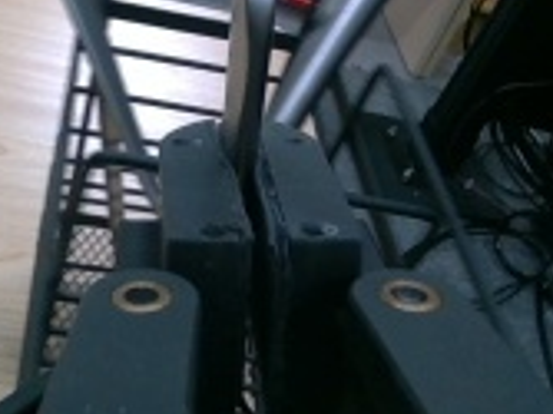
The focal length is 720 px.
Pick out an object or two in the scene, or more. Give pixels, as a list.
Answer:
- utensil (246, 48)
- black wire basket (137, 71)

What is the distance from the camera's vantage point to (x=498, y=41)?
1380 millimetres

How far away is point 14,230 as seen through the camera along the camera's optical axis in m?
0.302

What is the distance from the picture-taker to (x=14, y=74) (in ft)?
1.232

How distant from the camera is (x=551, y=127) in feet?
4.802

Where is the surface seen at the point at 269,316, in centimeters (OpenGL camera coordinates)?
(-0.1, -1.2, -8.3)

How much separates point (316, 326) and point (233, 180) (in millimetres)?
21

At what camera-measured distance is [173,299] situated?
7.1 centimetres

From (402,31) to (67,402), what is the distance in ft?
6.862

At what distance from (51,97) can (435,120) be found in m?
1.248

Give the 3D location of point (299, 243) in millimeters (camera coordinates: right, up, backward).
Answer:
(2, -4, -78)

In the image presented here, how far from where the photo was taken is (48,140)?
34.8cm

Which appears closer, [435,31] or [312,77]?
[312,77]

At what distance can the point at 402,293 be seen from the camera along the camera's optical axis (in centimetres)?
7.7

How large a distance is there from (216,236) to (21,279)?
0.750ft

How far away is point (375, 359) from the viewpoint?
6.9 centimetres

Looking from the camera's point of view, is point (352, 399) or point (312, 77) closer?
point (352, 399)
